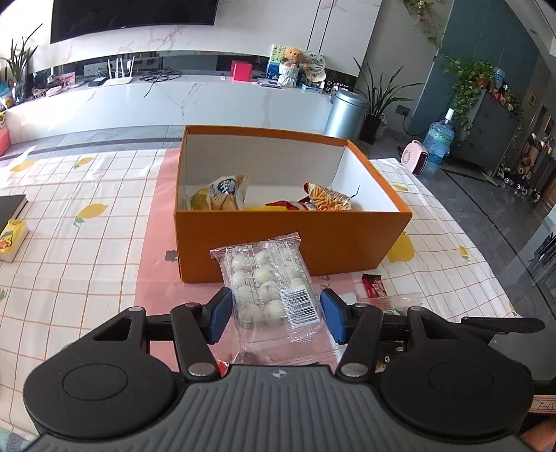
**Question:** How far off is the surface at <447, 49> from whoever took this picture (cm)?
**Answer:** 157.1 cm

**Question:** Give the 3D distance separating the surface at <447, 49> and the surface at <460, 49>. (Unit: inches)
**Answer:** 8.2 in

